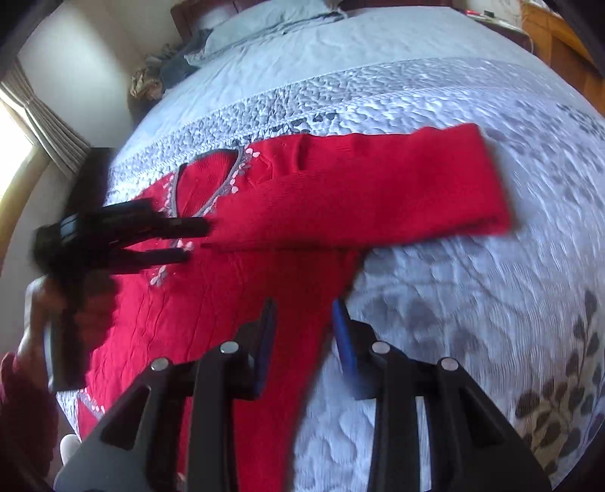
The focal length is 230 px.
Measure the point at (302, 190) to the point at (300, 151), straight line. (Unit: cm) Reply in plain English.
Measured point to point, the point at (302, 190) and the point at (300, 151) are 8.3 centimetres apart.
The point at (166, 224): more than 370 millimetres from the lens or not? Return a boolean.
False
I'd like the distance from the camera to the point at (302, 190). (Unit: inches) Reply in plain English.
The point at (302, 190) lies at roughly 8.8 inches from the camera.
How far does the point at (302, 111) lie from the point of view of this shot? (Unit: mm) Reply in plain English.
The distance from the camera to the point at (302, 111) is 340 millimetres.
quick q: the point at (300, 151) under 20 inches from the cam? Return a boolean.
True
